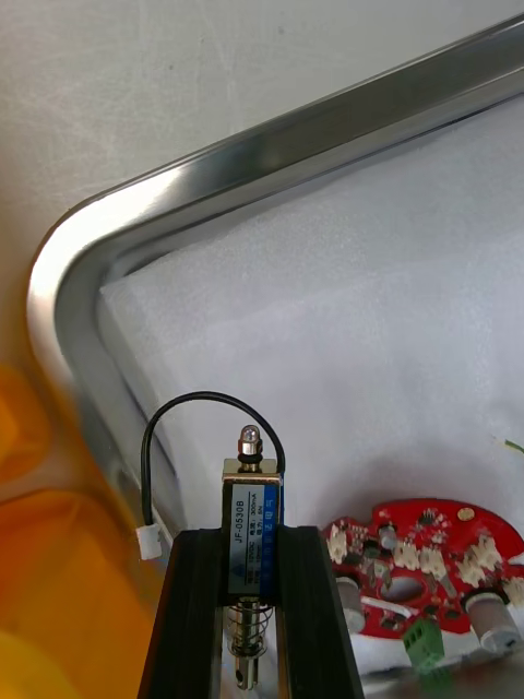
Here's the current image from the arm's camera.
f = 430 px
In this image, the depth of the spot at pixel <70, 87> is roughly 132 millimetres.
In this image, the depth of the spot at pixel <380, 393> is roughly 161 millimetres.
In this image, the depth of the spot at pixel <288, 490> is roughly 172 millimetres.
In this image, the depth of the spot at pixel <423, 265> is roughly 147 millimetres.
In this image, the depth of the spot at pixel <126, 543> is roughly 178 millimetres.
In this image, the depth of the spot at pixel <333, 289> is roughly 149 millimetres.
